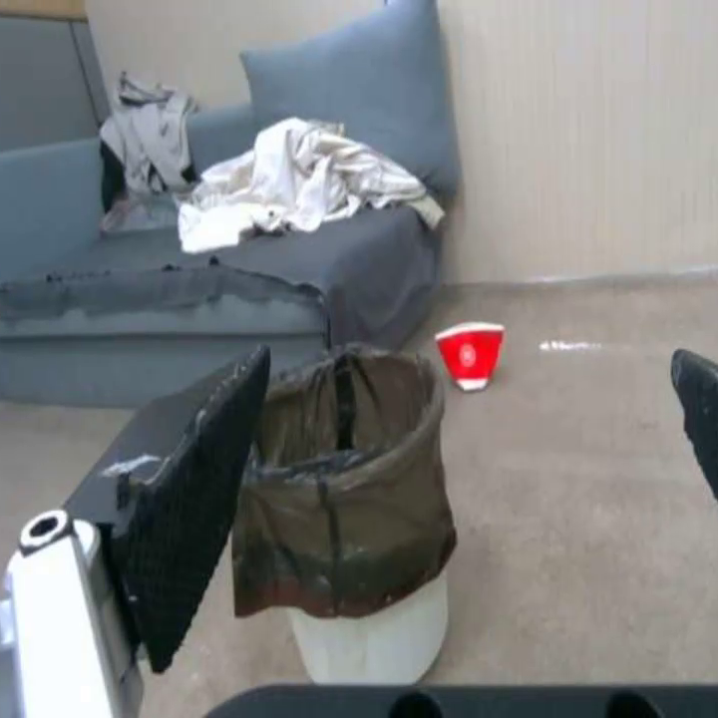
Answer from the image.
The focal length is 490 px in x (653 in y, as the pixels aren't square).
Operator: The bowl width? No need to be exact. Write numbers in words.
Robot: Thirteen centimetres.
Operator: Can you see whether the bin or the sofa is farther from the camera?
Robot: The sofa.
